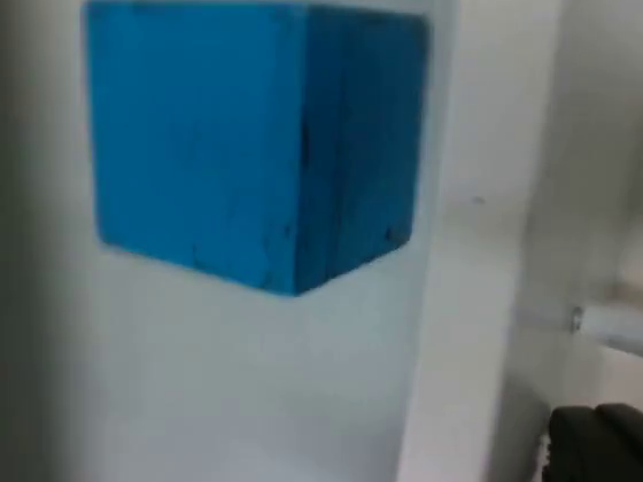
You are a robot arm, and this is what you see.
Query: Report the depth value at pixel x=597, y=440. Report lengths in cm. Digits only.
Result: 10.2
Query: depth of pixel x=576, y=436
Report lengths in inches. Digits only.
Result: 4.1
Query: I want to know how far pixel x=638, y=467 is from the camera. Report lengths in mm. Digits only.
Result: 95
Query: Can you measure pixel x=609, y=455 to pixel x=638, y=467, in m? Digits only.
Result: 0.004
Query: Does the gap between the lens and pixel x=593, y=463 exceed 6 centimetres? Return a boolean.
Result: true
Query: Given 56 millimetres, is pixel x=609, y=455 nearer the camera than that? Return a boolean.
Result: false
